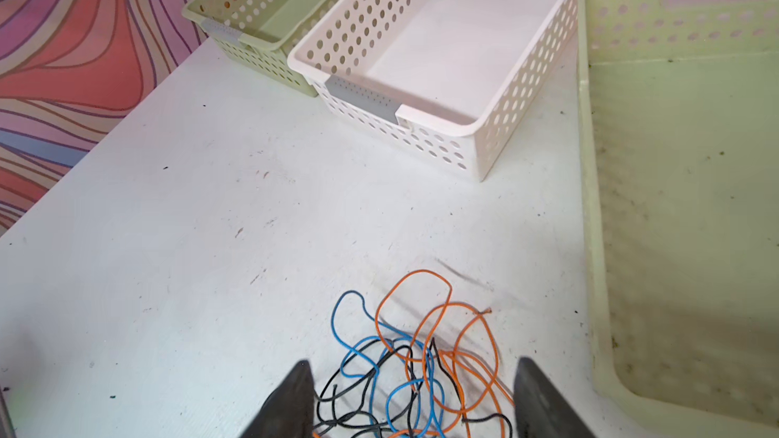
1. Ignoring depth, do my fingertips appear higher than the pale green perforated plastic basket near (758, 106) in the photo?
No.
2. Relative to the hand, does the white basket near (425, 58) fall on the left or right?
That's right.
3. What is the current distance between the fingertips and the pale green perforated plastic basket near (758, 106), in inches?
Estimated at 13.6 in.
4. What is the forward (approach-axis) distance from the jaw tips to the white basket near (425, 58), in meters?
0.357 m in the pointing direction.
